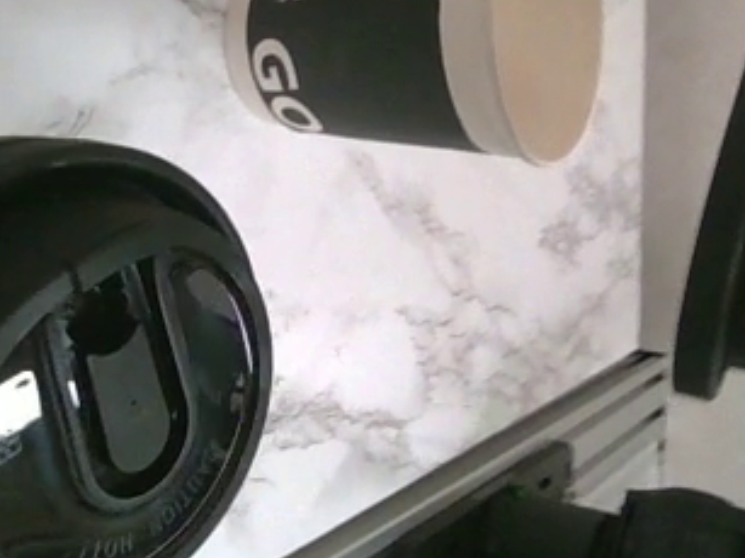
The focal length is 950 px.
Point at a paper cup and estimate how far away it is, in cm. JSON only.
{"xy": [445, 27], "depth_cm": 26.9}
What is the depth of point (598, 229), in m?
0.638
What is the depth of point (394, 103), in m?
0.293
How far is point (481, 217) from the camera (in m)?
0.496
